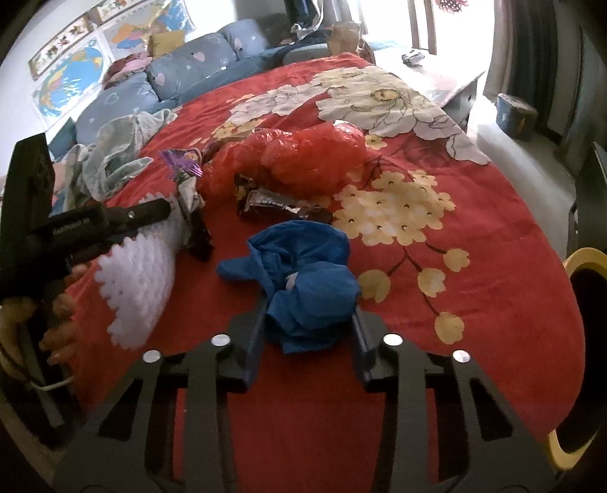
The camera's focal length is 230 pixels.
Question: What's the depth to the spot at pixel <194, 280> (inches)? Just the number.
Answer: 5.9

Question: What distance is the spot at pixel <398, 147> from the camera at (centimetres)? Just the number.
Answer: 19.0

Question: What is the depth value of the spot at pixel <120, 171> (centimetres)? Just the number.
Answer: 30.7

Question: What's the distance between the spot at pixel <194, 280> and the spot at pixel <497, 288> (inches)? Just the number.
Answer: 7.6

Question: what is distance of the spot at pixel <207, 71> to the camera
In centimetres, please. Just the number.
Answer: 184.6

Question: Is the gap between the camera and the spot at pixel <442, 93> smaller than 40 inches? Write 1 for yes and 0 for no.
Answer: 1

